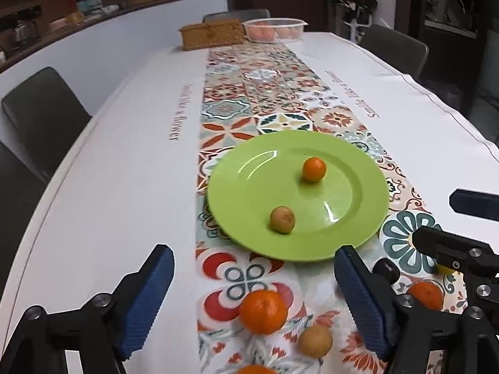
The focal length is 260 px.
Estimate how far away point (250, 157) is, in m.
0.36
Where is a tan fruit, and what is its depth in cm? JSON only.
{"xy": [314, 341], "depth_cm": 17.1}
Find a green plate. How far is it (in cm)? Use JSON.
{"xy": [257, 167], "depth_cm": 35.4}
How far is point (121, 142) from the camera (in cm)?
45.5
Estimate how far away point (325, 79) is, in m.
0.61
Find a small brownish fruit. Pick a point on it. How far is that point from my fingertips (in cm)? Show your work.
Where the fingertips would meet: pixel (253, 248), depth: about 13.1 cm
Small brownish fruit: pixel (282, 218), depth: about 26.2 cm
Forward = object depth - fingertip depth = 26.2 - 13.1 = 13.1 cm
Right of the fingertips: about 2.9 cm
Down from the fingertips: about 0.4 cm
Total distance = sqrt(forward^2 + right^2 + down^2) = sqrt(13.1^2 + 2.9^2 + 0.4^2) = 13.4 cm
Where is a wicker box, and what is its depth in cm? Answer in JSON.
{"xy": [212, 33], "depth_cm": 93.0}
